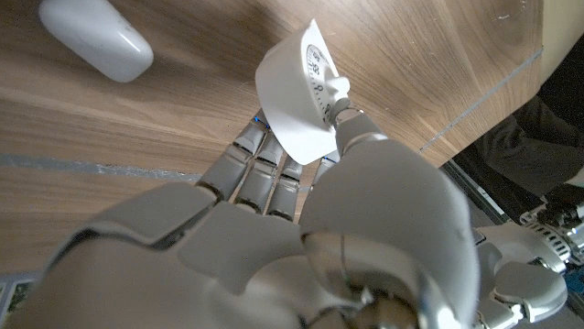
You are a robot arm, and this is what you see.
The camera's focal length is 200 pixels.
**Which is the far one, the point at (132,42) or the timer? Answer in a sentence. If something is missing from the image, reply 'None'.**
I'd go with the point at (132,42).

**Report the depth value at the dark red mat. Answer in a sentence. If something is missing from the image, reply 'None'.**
None

